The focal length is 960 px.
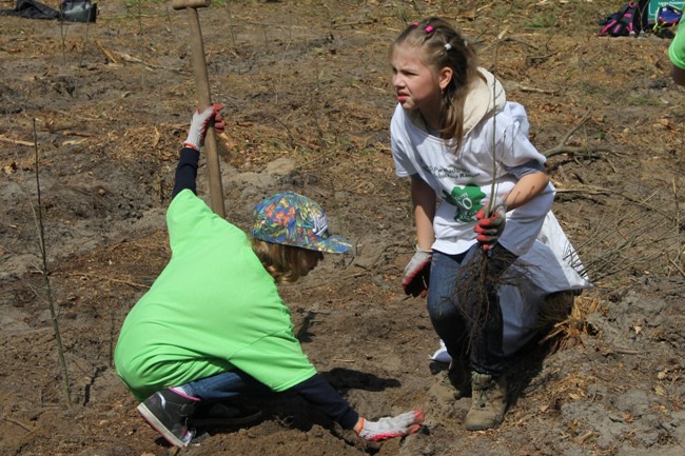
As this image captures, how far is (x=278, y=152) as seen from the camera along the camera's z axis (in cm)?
675

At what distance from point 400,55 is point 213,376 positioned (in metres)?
1.32

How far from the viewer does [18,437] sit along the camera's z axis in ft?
11.6

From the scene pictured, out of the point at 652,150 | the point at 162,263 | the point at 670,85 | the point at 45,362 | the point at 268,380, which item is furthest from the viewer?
the point at 670,85

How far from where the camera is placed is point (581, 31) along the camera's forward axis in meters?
10.5

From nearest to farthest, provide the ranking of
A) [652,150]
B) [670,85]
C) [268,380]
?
[268,380], [652,150], [670,85]

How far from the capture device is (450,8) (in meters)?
11.7

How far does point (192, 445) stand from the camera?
3455 millimetres

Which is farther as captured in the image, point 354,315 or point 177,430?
point 354,315

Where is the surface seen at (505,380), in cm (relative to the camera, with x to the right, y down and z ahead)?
(63, 59, 371)

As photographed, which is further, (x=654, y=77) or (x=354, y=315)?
(x=654, y=77)

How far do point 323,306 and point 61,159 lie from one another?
2558 mm

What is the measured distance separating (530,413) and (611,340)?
0.46 m

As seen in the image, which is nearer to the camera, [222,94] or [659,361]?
[659,361]

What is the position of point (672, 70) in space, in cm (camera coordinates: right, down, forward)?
(92, -44, 269)

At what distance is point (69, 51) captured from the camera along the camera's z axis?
9094mm

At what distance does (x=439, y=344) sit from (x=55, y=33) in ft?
23.0

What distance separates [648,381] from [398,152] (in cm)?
127

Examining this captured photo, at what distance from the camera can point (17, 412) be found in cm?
375

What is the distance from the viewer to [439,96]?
3395mm

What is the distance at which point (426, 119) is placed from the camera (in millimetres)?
3520

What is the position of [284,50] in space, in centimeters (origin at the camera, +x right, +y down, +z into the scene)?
(-58, -176, 950)

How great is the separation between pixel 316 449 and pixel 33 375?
1.42m
